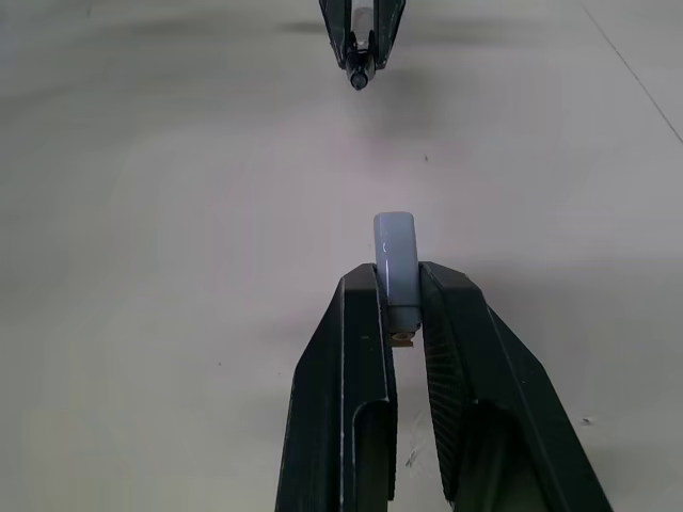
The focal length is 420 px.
Operator: What distance separates point (295, 437) from the camera?
Robot: About 5.8 cm
Operator: How far does the camera sit from point (365, 137)?
Robot: About 21.4 cm
Operator: Which of point (460, 303) and point (392, 26) is at the front, depth-wise?
Robot: Point (460, 303)
Operator: depth of point (336, 355)
Robot: About 6.7 cm
Operator: What's the as-the-crow-flies distance from point (480, 360) to point (365, 137)?
Robot: About 16.9 cm
Operator: Distance of point (480, 360) from the lens?
Robot: About 6.4 cm
